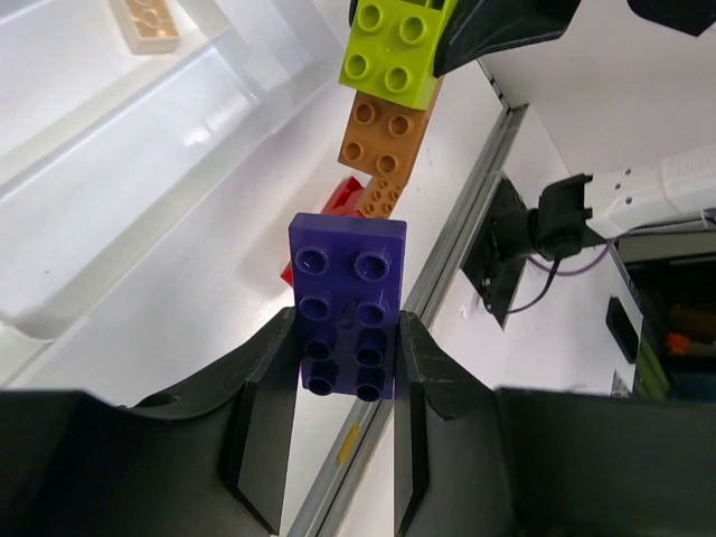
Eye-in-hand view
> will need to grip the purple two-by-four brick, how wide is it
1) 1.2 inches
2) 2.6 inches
1)
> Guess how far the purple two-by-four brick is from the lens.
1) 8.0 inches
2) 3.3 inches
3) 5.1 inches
3)
